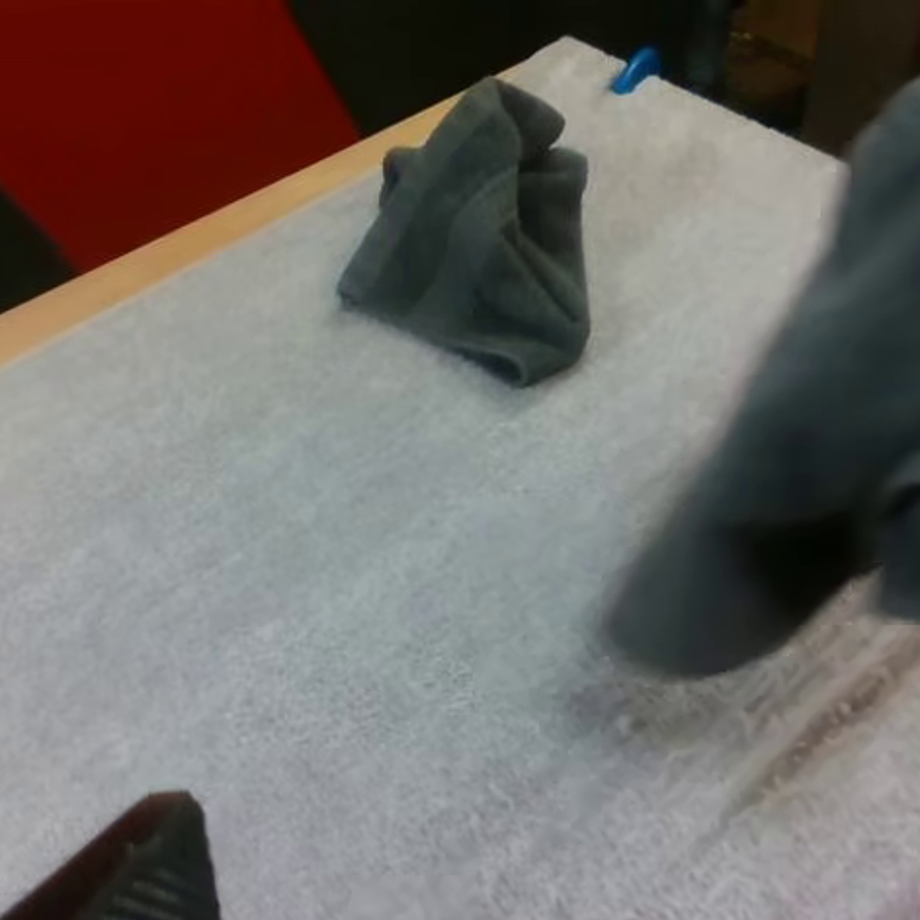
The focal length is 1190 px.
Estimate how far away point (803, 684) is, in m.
0.427
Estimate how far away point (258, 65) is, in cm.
91.2
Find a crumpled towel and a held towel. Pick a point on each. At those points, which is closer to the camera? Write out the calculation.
Crumpled towel: pixel (487, 235), depth ~ 56.0 cm
Held towel: pixel (887, 391), depth ~ 25.0 cm
Comparison: 25.0 < 56.0
Closer to the camera: held towel
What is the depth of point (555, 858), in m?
0.386
